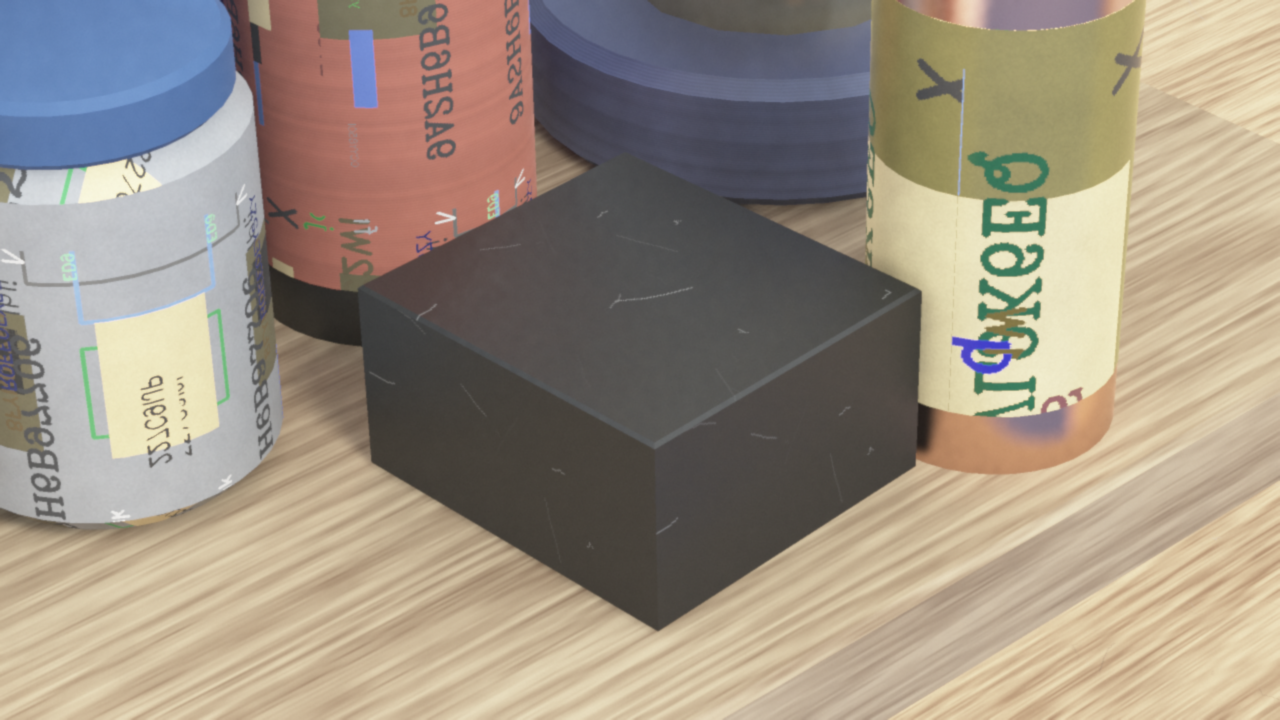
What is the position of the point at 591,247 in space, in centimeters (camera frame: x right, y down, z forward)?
(-1.0, -2.4, 66.3)

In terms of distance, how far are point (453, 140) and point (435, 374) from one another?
71 mm

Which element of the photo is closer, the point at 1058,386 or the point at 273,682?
the point at 273,682

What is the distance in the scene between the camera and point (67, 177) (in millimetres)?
610

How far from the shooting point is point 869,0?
2.533 ft

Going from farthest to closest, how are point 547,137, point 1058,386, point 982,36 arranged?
1. point 547,137
2. point 1058,386
3. point 982,36

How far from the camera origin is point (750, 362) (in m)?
0.624

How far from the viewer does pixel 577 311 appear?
64.1 cm

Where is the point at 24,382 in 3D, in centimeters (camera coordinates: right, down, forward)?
(-12.5, 0.5, 63.2)

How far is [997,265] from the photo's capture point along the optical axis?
641 millimetres

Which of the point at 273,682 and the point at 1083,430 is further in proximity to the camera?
the point at 1083,430

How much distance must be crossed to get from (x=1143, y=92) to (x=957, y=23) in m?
0.212

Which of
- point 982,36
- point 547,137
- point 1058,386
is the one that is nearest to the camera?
point 982,36

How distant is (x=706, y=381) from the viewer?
24.33 inches

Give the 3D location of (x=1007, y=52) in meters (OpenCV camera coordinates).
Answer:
(0.073, -0.061, 0.614)

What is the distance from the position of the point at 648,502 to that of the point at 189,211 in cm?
10.9

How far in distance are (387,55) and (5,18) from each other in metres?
0.086

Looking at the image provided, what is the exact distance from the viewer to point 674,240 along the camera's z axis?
0.664 m

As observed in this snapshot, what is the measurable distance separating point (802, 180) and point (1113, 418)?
0.113 metres

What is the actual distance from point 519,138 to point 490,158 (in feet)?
0.038

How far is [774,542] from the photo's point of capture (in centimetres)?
64.2

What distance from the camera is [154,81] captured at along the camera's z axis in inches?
23.95

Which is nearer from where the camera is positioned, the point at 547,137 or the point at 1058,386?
the point at 1058,386
